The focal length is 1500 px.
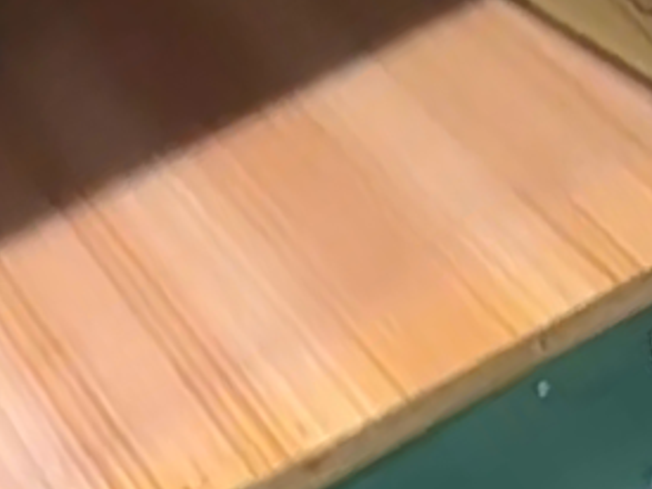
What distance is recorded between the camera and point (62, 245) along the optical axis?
1.941 ft

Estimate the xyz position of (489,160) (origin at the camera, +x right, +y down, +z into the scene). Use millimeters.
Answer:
(67, -35, 620)

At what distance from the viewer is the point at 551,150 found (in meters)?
0.620

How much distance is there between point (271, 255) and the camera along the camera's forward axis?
0.585 metres

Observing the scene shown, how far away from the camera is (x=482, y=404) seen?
0.556 metres

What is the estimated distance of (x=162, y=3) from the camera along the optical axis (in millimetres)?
680

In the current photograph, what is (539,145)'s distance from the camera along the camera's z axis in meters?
0.622

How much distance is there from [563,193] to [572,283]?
50 millimetres

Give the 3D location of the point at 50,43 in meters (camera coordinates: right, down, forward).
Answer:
(-0.120, -0.088, 0.660)

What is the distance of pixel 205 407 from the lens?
53.4 centimetres

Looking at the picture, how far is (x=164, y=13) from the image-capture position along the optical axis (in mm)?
675

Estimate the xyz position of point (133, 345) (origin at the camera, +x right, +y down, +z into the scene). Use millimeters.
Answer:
(-71, 37, 555)

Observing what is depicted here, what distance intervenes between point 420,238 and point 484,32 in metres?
0.122

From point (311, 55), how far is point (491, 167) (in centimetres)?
10.0

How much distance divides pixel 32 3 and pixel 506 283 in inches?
9.96

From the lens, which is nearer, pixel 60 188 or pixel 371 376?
pixel 371 376

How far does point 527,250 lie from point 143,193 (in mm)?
156

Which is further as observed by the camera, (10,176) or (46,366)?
(10,176)

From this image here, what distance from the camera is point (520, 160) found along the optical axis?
61.8 centimetres

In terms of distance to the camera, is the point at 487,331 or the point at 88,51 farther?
the point at 88,51

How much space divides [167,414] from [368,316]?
3.31 inches
